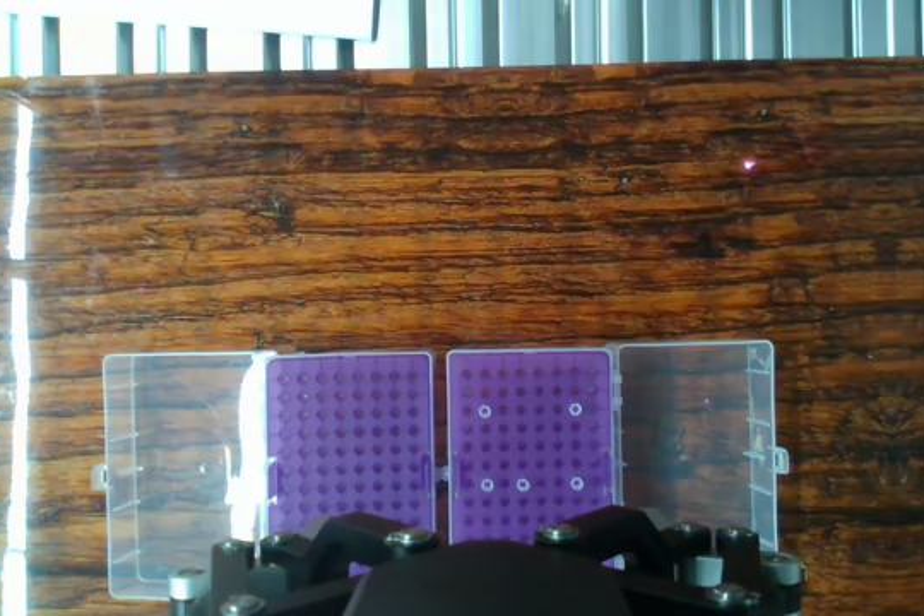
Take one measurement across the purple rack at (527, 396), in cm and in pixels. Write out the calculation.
Actual size: about 8.0 cm
Edges: (448, 446), (610, 444)
Apparent size = sqrt((610 - 448)^2 + (446 - 444)^2) = 162 px
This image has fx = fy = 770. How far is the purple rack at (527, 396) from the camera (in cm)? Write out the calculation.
Depth = focal length * actual size / apparent size = 770 * 8.0 / 162 = 38.0 cm
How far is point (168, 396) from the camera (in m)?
0.421
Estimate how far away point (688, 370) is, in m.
0.426
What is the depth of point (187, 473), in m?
0.421
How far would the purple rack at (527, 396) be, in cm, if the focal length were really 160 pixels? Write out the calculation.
Depth = focal length * actual size / apparent size = 160 * 8.0 / 162 = 7.9 cm
